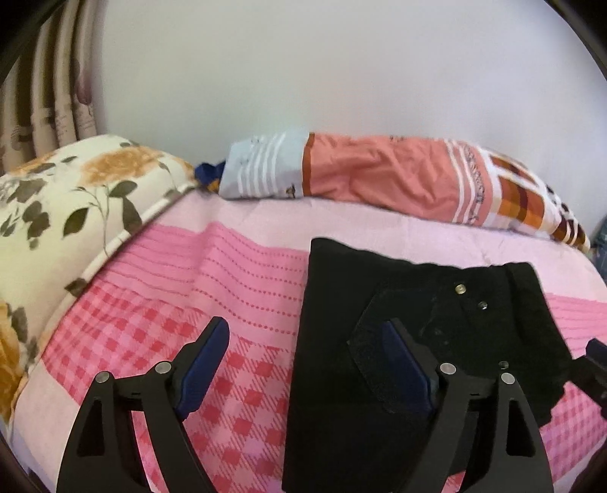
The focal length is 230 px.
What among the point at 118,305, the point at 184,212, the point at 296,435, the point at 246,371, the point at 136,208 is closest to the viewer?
the point at 296,435

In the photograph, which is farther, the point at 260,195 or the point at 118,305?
the point at 260,195

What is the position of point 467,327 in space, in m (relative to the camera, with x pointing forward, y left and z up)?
(0.154, -0.136, -0.059)

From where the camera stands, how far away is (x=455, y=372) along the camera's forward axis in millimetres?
63

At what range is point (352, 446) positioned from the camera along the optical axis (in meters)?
0.099

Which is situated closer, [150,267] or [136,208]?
[150,267]

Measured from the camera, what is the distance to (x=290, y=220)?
0.342 meters

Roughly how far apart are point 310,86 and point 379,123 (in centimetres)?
16.3

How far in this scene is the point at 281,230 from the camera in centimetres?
32.2

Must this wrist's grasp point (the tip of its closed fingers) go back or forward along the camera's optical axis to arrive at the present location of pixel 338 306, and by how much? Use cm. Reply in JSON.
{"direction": "forward", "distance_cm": 5.0}

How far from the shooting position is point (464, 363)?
5.17 inches

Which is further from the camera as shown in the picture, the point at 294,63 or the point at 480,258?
the point at 294,63

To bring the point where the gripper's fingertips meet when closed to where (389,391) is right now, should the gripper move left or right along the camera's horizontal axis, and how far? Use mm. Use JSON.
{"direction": "right", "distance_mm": 56}

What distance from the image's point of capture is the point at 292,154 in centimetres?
36.6

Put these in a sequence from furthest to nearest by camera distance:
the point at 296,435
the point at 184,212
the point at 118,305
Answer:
the point at 184,212, the point at 118,305, the point at 296,435

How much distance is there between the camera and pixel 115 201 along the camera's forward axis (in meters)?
0.255

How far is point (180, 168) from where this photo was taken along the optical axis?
36.9 centimetres

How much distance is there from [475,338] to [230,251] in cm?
26.2

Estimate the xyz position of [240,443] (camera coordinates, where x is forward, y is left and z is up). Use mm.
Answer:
(122, 45, -132)

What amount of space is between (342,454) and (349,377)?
52 mm

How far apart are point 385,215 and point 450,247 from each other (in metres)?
0.116

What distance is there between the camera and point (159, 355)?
0.168 meters

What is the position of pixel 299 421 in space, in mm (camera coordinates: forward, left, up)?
(115, 3, -99)

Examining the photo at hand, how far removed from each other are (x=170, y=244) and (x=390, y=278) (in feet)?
0.933

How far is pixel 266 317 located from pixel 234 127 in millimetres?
456

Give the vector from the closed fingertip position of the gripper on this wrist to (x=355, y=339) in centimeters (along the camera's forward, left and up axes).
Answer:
(2.6, -3.6, -2.4)

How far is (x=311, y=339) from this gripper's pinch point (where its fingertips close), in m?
0.040
